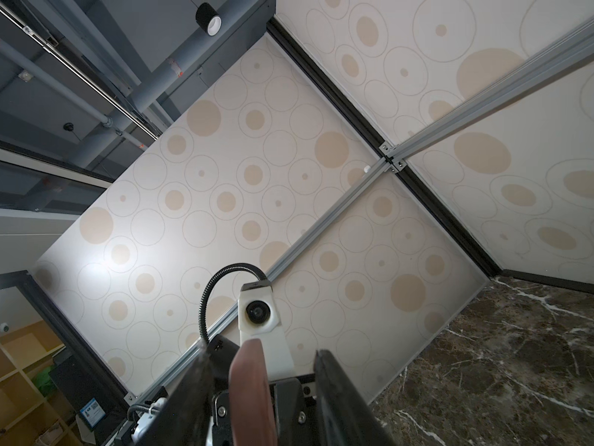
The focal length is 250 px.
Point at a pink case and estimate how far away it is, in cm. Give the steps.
Position in the image: (249, 385)
Edges: (229, 397), (269, 392)
Apparent span = sqrt((269 - 229)**2 + (397 - 392)**2) = 40 px
Real span ~ 1.5 cm
Distance = focal length * real span / apparent span = 250 * 1.5 / 40 = 9.4 cm
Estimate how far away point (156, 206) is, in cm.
76.0
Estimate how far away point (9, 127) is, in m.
2.295
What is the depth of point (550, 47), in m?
0.315
